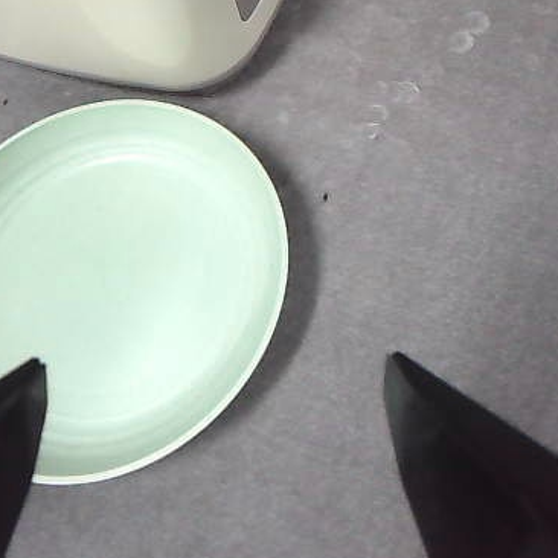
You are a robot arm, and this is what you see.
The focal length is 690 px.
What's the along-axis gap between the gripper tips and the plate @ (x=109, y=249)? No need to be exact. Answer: The plate @ (x=109, y=249) is 9 inches ahead.
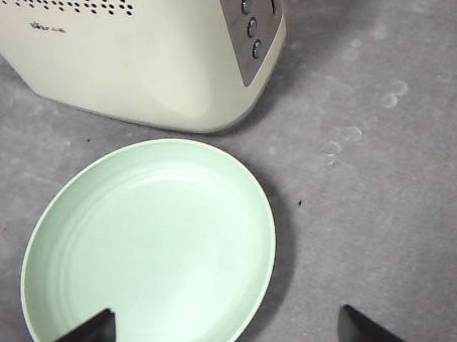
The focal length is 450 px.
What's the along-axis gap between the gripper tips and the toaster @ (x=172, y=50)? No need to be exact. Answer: The toaster @ (x=172, y=50) is 9 inches ahead.
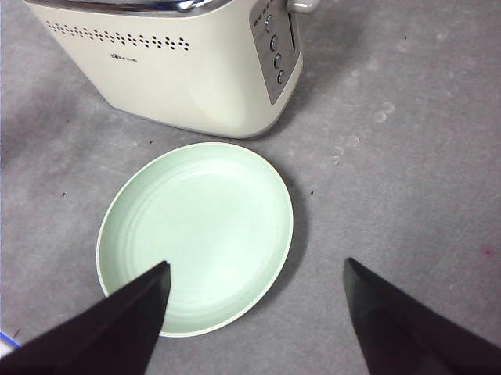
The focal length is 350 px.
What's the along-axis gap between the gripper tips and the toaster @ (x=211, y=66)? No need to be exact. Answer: The toaster @ (x=211, y=66) is 9 inches ahead.
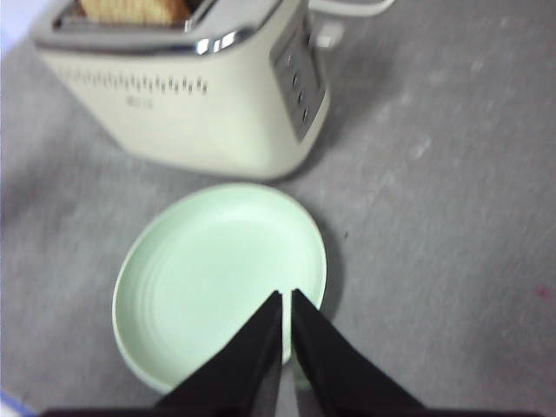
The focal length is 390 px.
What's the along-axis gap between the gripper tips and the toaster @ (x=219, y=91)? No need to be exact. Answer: The toaster @ (x=219, y=91) is 8 inches ahead.
